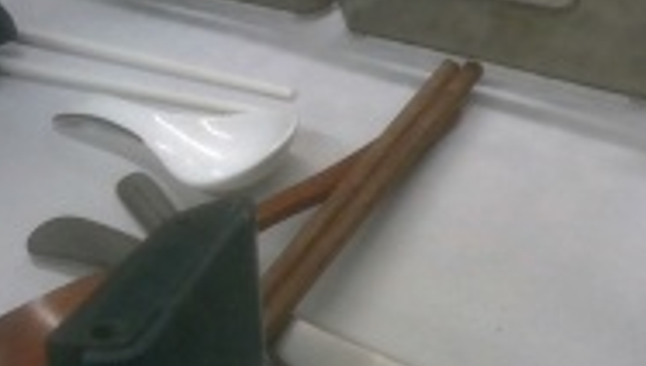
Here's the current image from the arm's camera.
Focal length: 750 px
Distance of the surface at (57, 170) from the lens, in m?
0.312 m
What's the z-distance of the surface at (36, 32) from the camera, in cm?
40.5 cm
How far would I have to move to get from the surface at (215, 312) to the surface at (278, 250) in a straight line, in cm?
16.6 cm
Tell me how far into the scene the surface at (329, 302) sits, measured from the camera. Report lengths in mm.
227 mm
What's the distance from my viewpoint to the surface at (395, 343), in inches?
8.3 in
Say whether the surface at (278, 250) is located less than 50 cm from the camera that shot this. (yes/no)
yes
